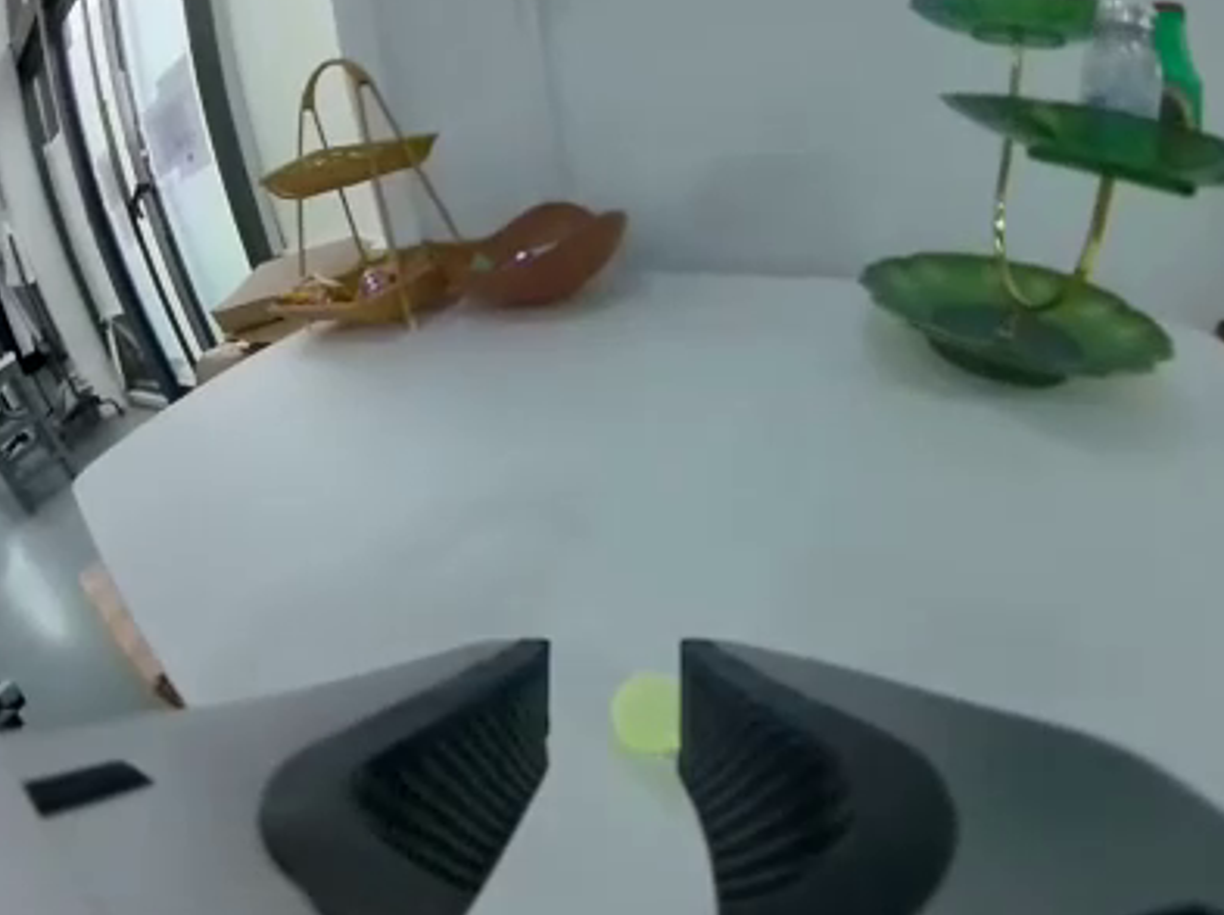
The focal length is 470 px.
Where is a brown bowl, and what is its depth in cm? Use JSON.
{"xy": [540, 256], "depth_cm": 46.1}
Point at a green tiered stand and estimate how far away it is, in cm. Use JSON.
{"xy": [1020, 325], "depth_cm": 30.2}
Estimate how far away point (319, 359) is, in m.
0.51
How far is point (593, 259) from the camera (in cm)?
50.1
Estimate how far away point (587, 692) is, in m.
0.16
